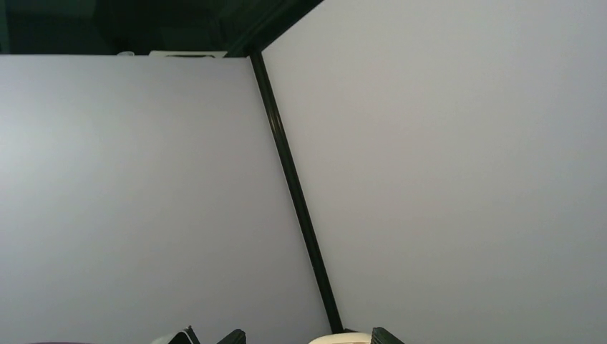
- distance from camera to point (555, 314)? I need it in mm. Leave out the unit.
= 573
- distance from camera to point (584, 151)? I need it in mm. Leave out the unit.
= 489
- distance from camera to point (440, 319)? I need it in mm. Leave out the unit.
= 750
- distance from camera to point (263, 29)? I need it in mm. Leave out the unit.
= 921
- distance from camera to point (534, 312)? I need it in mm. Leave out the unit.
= 597
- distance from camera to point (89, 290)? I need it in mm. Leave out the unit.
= 628
